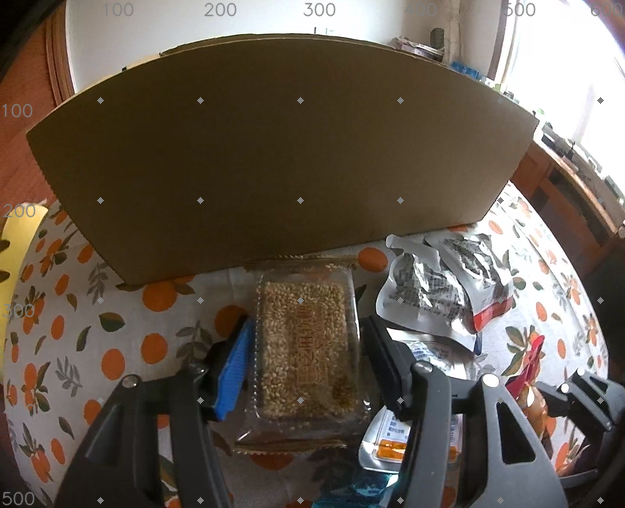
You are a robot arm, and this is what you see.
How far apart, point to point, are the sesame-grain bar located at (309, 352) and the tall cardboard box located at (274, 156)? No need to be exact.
8 centimeters
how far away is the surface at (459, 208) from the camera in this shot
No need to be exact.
16 centimeters
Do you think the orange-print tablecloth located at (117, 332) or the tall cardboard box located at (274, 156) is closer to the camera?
The tall cardboard box
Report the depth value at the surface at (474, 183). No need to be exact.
14 centimeters
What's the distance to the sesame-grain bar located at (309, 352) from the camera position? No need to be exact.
10 centimeters
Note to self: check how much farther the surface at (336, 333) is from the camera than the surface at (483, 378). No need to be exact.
5 centimeters
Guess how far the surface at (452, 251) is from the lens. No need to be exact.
15 centimeters
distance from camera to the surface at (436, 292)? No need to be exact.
12 centimeters
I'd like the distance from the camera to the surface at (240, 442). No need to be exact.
7 centimeters
